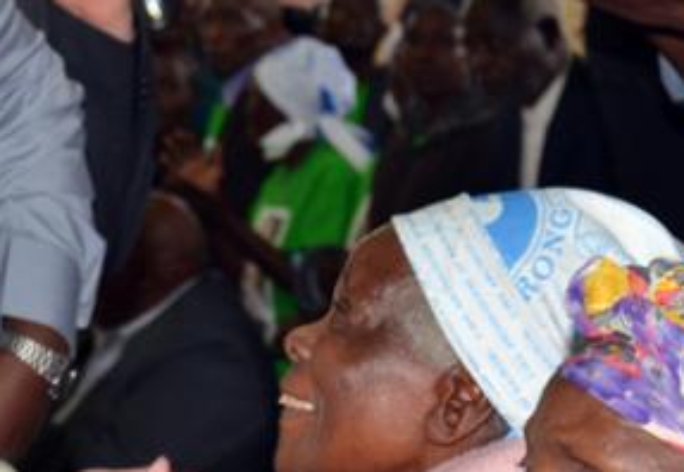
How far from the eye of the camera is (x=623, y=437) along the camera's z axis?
2.48m

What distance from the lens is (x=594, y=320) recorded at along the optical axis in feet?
8.41

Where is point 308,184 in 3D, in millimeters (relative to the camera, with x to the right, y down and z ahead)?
(-105, -162, 8226)

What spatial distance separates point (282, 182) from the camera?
8.32 m

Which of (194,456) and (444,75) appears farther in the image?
(444,75)

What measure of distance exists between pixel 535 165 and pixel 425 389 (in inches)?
152

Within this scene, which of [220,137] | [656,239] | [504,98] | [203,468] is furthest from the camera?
[220,137]

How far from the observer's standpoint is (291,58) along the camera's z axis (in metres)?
8.90

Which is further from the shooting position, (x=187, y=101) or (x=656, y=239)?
(x=187, y=101)

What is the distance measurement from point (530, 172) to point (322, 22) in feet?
9.73

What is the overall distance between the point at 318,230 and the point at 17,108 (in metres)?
4.09

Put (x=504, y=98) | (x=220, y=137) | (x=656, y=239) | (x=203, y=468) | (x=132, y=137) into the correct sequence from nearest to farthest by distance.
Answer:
1. (x=656, y=239)
2. (x=132, y=137)
3. (x=203, y=468)
4. (x=504, y=98)
5. (x=220, y=137)

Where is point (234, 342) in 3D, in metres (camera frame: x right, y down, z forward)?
(-0.25, 0.25, 6.12)

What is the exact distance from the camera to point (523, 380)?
3103mm

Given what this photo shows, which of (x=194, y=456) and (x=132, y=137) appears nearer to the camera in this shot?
(x=132, y=137)

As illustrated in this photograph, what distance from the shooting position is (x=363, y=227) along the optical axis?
25.0ft

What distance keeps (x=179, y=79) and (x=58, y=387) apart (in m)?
4.23

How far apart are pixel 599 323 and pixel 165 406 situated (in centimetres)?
354

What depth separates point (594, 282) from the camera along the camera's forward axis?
258cm

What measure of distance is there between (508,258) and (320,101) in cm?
557

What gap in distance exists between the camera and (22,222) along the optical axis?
158 inches

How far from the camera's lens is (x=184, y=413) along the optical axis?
19.7ft

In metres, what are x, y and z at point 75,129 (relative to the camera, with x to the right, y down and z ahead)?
(-0.42, -0.17, 4.10)
